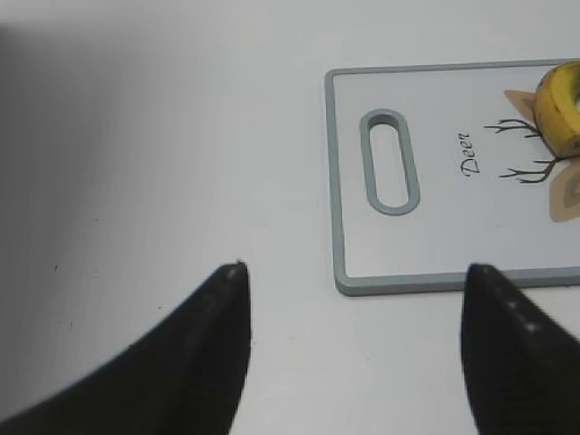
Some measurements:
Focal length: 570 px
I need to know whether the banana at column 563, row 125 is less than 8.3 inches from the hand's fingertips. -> No.
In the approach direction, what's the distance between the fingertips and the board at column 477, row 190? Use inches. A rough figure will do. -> Roughly 12 inches.
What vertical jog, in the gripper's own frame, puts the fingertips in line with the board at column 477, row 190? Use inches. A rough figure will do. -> Move the gripper 4 inches down.
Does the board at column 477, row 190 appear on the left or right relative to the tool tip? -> That's right.
